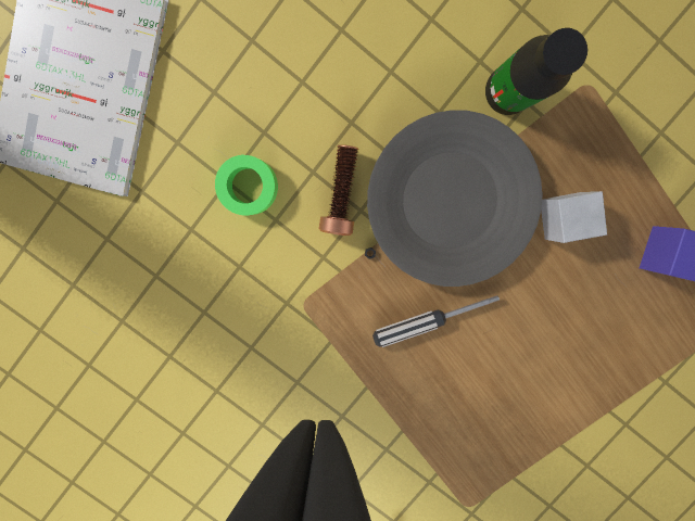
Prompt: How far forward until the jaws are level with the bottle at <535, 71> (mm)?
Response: 197 millimetres

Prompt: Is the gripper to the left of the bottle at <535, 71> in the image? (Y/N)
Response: Y

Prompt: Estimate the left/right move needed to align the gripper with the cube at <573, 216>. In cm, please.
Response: 20 centimetres to the right

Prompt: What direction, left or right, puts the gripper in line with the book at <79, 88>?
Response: left

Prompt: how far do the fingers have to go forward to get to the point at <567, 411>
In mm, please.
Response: 280 millimetres

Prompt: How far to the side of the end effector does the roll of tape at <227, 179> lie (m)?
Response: 0.10 metres to the left

